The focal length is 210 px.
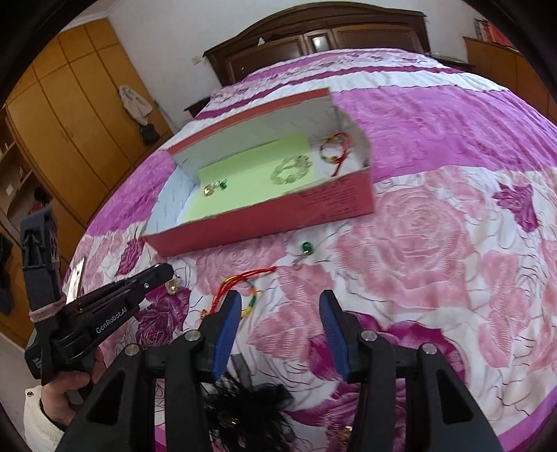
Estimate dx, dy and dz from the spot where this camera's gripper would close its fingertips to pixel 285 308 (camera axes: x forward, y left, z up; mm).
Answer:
(31, -4, -16)

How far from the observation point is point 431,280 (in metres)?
0.124

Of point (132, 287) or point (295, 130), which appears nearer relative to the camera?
point (132, 287)

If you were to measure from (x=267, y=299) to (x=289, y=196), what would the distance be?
0.086 meters

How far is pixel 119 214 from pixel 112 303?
440 mm

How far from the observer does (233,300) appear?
10.5cm

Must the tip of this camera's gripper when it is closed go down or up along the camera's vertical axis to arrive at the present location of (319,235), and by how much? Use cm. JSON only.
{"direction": "up", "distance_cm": 4.2}

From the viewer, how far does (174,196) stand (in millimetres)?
307

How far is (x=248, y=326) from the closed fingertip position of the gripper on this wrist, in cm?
5.1

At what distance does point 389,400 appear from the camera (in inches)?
1.69

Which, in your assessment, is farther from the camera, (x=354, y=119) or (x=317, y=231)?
(x=354, y=119)

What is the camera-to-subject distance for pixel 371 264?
15.3 centimetres

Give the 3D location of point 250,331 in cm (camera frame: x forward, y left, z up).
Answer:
(15.7, 2.2, -7.1)

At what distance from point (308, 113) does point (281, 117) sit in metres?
0.038

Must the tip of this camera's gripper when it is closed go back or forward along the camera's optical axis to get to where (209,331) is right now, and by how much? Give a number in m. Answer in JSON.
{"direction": "back", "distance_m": 0.048}

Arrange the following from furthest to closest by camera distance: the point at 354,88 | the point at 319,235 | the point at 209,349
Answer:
1. the point at 354,88
2. the point at 319,235
3. the point at 209,349

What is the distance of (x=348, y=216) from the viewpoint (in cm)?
19.1

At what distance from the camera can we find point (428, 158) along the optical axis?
192mm

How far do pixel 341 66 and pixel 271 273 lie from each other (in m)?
1.105

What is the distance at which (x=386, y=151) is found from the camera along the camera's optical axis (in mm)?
224

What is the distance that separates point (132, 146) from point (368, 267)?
234.8 cm

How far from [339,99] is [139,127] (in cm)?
221.0

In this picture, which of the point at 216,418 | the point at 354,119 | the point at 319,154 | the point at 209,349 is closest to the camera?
the point at 209,349

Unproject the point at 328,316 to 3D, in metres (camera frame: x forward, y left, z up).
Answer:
(0.098, -0.024, -0.037)

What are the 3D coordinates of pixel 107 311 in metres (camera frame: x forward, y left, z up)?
(0.104, 0.116, -0.047)

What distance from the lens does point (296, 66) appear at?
1.071m

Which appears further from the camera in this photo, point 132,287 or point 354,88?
point 354,88
